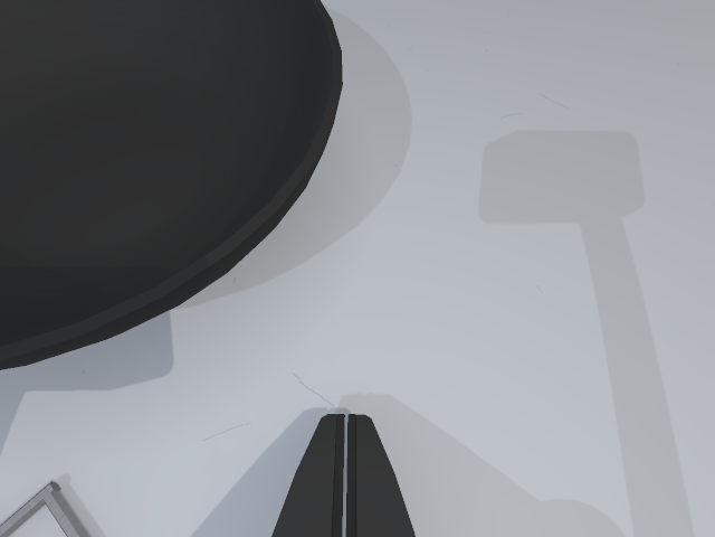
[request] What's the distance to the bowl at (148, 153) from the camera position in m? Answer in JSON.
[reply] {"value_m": 0.159}
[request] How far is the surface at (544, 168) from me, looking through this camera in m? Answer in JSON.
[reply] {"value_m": 0.178}
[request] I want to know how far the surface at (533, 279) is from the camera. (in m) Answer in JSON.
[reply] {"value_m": 0.151}
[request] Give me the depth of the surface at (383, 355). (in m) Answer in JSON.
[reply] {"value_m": 0.132}
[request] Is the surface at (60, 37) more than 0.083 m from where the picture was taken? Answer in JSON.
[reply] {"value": true}
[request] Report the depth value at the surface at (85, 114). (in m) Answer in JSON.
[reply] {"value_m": 0.165}
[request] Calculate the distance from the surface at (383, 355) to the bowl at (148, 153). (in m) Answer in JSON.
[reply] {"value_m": 0.127}
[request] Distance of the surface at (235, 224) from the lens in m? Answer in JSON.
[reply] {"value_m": 0.135}
